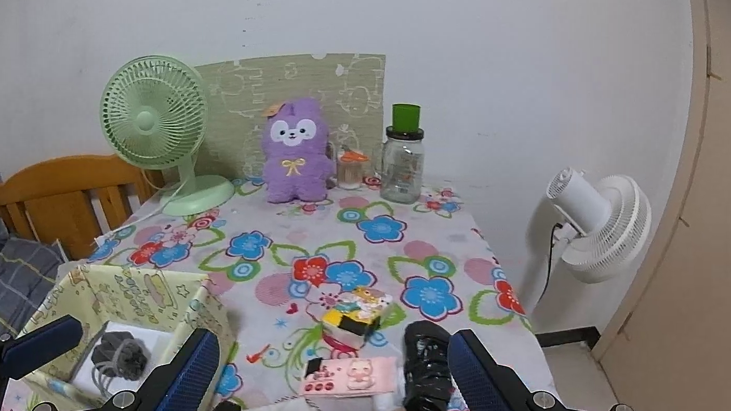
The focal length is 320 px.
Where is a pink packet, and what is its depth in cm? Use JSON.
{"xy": [351, 376], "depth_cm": 28.0}
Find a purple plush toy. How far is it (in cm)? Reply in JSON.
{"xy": [295, 150], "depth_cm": 59.4}
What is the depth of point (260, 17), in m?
0.542
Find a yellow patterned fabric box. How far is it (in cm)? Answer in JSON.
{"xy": [148, 291], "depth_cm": 30.0}
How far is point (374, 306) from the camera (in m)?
0.354
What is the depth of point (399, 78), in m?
0.612
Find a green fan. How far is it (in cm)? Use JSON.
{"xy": [156, 124], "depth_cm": 45.6}
